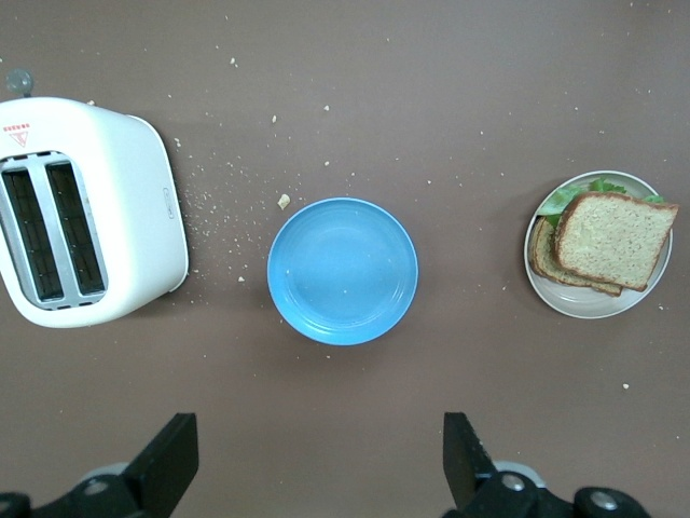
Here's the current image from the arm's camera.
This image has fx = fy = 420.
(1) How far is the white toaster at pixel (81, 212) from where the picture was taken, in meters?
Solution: 0.42
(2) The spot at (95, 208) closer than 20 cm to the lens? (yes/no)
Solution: no
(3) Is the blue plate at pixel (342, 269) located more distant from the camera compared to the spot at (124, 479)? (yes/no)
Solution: yes
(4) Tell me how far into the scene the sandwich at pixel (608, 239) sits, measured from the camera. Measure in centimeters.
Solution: 50
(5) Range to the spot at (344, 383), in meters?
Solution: 0.60
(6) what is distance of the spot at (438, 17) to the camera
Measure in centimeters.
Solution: 52
